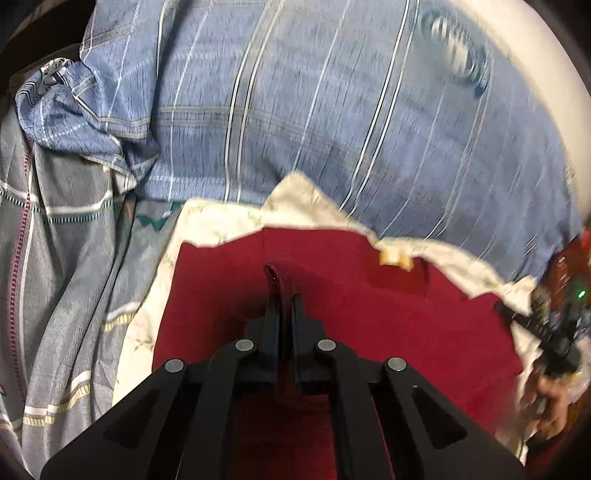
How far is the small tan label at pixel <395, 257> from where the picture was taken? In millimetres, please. 244
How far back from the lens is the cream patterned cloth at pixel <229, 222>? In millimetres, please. 228
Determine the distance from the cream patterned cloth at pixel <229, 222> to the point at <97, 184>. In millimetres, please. 155
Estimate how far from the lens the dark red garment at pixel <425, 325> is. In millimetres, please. 164
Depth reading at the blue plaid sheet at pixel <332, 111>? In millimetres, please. 207
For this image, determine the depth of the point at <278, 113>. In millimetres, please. 205
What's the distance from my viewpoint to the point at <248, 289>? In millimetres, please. 148
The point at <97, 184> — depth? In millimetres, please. 173
